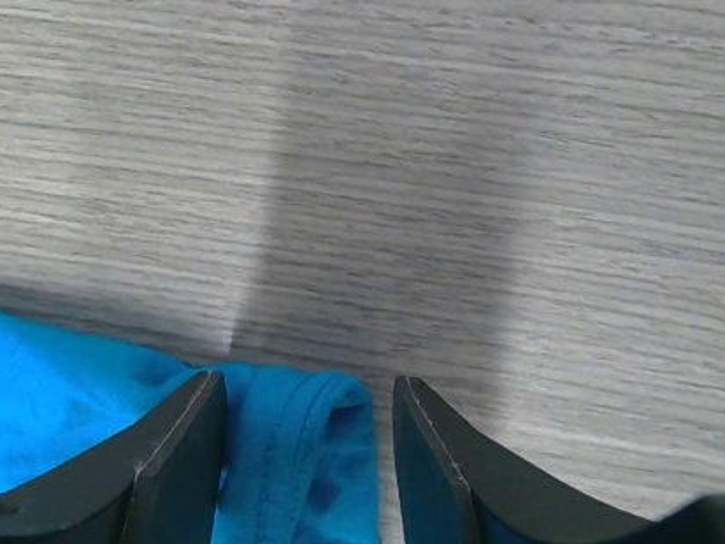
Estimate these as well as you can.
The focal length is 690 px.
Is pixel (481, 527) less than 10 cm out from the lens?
Yes.

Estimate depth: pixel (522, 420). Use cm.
Approximately 16.0 cm.

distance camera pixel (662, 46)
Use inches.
Approximately 5.8 in.

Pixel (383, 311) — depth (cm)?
Approximately 15.8 cm.

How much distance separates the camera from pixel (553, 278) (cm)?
Approximately 15.6 cm.

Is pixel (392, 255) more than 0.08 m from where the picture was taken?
Yes.

